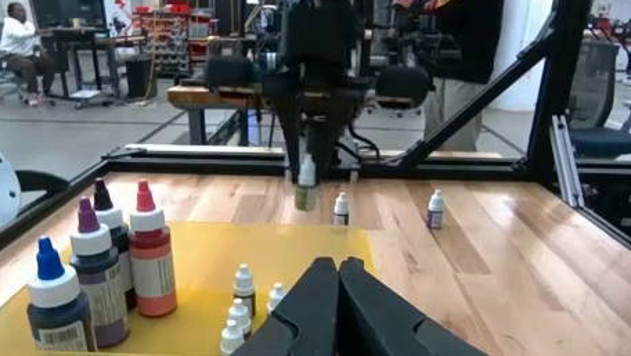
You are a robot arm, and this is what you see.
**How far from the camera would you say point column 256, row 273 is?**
From the lens, point column 256, row 273 is about 16.7 inches away.

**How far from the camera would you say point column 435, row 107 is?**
From the lens, point column 435, row 107 is about 71.2 inches away.

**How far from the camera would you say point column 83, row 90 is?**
From the lens, point column 83, row 90 is about 179.3 inches away.

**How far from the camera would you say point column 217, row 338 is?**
From the lens, point column 217, row 338 is about 14.0 inches away.

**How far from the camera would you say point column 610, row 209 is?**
From the lens, point column 610, row 209 is about 30.6 inches away.

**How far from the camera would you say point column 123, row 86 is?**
From the lens, point column 123, row 86 is about 180.8 inches away.

